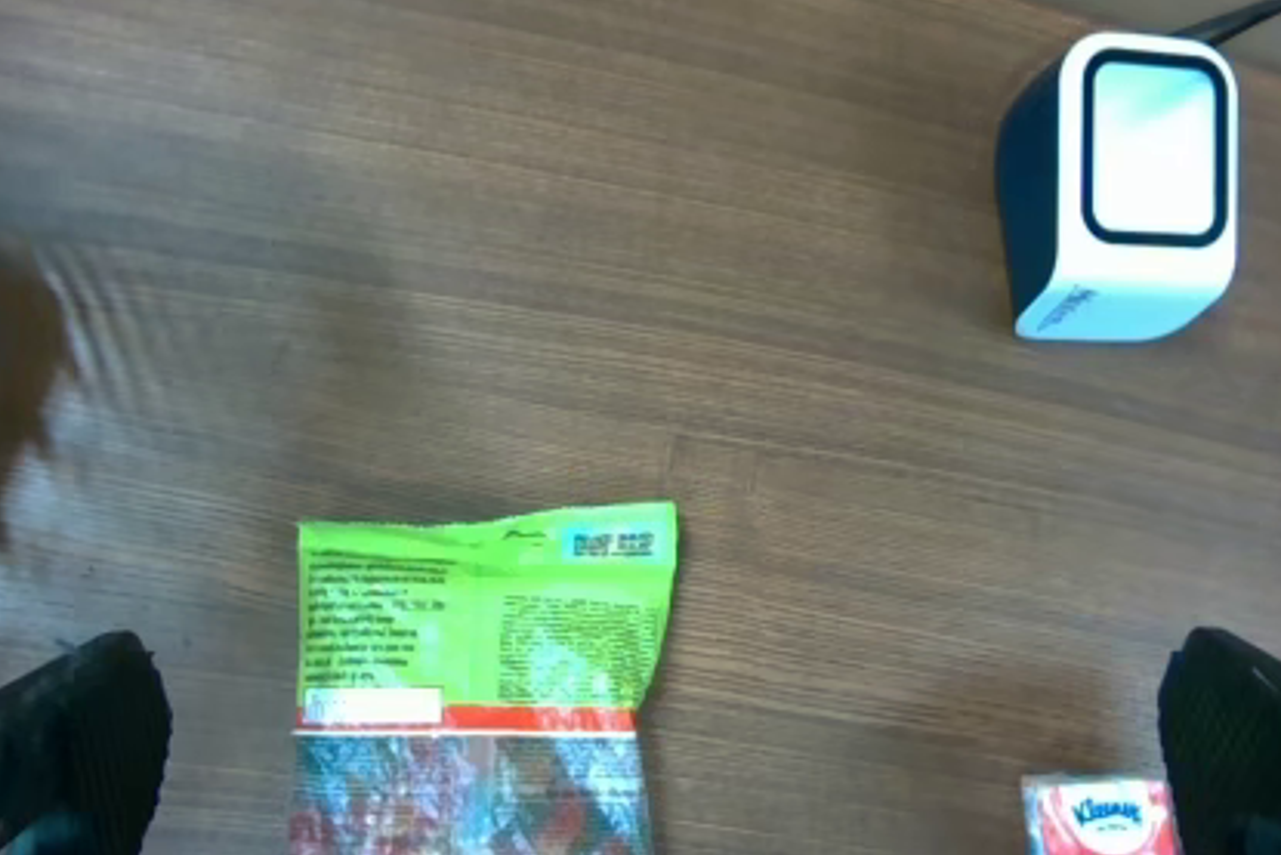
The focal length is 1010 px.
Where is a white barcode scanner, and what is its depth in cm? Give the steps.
Location: (1115, 143)
Edge pixels: (1007, 119), (1235, 184)
Apparent span = √((1235 − 1007)² + (184 − 119)²) = 237 px
Physical span ≈ 10.2 cm
Distance from the camera = focal length × physical span / apparent span = 1010 × 10.2 / 237 = 43.5 cm
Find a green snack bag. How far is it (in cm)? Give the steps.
Location: (486, 625)
Edge pixels: (300, 694), (643, 694)
Apparent span = 643 − 300 = 343 px
Physical span ≈ 12.0 cm
Distance from the camera = focal length × physical span / apparent span = 1010 × 12.0 / 343 = 35.3 cm
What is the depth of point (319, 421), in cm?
40.3
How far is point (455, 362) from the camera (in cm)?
42.1
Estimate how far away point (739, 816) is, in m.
0.382
